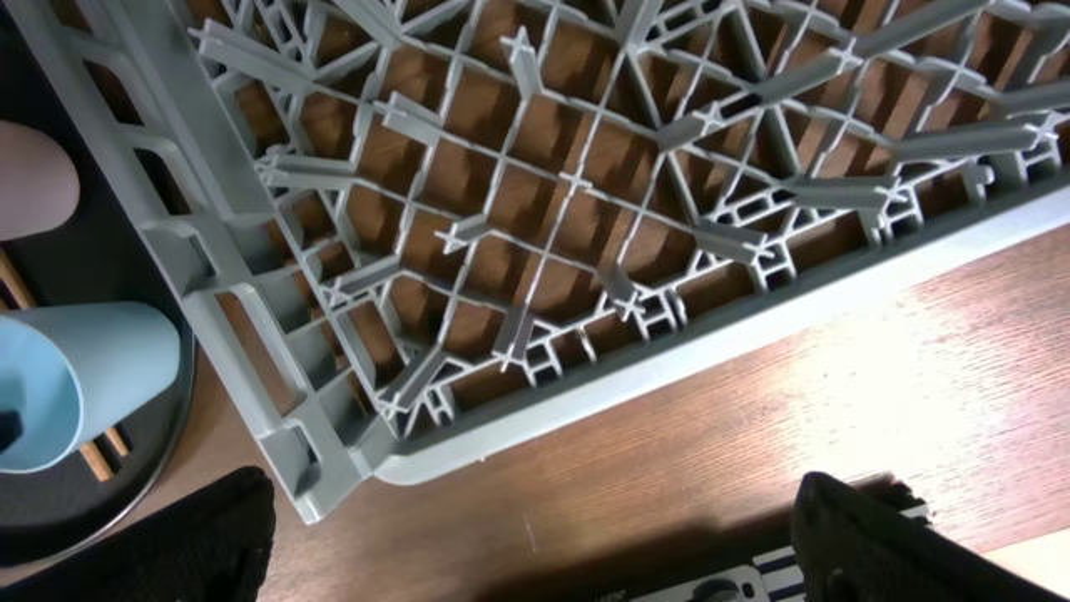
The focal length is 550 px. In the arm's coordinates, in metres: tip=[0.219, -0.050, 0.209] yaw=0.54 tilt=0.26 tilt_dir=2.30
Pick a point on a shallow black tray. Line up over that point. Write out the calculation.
Shallow black tray: pixel (84, 265)
Where the gripper would land: (550, 293)
Gap right in the picture ~ -0.280 m
Gap up in the picture ~ 0.013 m
Picture right, in the arm's axes = (cos(yaw), sin(yaw)) = (cos(0.54), sin(0.54)) = (0.858, 0.514)
Picture up, in the arm's axes = (-sin(yaw), cos(yaw)) = (-0.514, 0.858)
Move = gap right * picture right + gap up * picture up = -0.280 * (0.858, 0.514) + 0.013 * (-0.514, 0.858) = (-0.247, -0.133) m
New position = tip + move = (0.219, -0.050) + (-0.247, -0.133) = (-0.028, -0.183) m
Length of the move = sqrt((-0.247)**2 + (-0.133)**2) = 0.281 m
Lined up already (within 0.02 m)? 0.281 >= 0.02, so no
